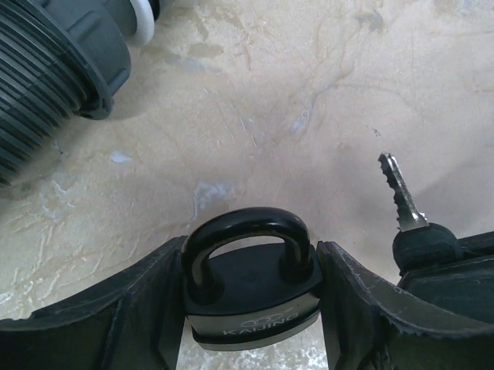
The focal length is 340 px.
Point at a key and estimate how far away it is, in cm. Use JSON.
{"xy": [403, 195], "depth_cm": 13.8}
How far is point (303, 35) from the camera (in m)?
0.209
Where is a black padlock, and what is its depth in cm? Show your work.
Position in the image: (254, 287)
Edge pixels: (183, 295), (318, 261)
Span in pixels = sqrt((318 - 183)**2 + (295 - 261)**2) = 139 px
Real span ~ 4.8 cm
Depth = focal length * real span / span in pixels = 340 * 4.8 / 139 = 11.7 cm
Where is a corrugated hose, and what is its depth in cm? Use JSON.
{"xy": [5, 94], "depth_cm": 10.8}
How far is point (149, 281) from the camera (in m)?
0.093
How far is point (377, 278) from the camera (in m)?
0.098
